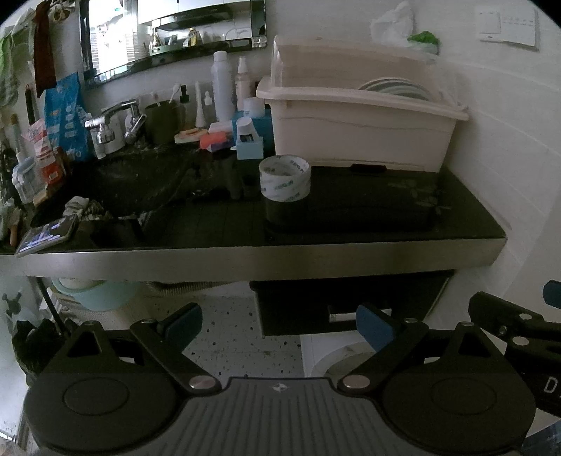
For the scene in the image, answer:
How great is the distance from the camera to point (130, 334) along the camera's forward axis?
82 mm

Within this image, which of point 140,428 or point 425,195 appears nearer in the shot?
point 140,428

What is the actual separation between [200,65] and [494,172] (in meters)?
0.753

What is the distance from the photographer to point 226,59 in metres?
0.547

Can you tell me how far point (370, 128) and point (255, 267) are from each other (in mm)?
324

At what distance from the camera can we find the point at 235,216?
0.380m

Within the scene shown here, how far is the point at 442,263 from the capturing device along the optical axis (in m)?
0.367

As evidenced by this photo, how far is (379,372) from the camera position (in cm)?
6.3

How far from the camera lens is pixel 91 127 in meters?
0.447

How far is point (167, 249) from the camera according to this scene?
33.3 centimetres

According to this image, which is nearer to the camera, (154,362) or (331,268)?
(154,362)

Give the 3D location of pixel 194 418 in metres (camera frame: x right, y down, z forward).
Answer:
(-0.019, 0.038, 0.045)

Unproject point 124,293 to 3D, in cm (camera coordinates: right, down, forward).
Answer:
(-48.2, 15.8, 69.3)

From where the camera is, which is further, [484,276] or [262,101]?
[262,101]

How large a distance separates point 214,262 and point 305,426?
31.9 cm

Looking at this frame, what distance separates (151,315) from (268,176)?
1011mm

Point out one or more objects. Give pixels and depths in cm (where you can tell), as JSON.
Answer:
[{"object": "phone", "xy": [47, 233]}, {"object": "faucet", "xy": [105, 135], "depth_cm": 45.8}]

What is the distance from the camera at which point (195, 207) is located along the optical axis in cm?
40.2
